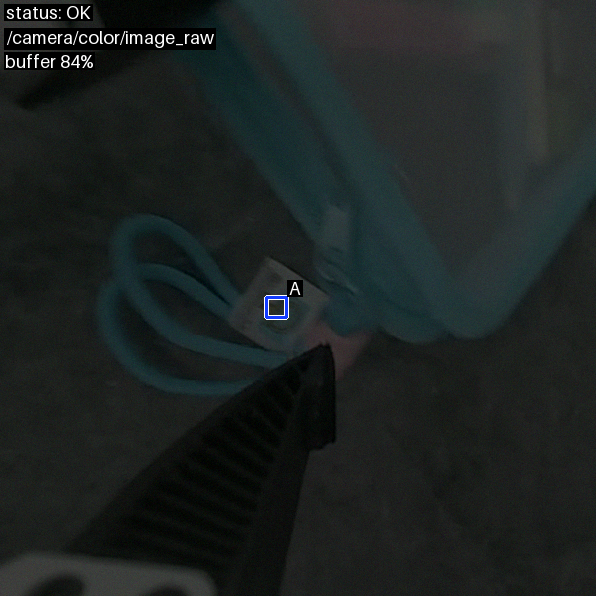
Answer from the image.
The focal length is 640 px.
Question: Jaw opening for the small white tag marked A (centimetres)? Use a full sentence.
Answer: The true width of the small white tag marked A is 2.8 centimeters.

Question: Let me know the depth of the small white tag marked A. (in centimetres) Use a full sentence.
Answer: Judging by eye, the small white tag marked A is 23.9 centimeters from the camera.

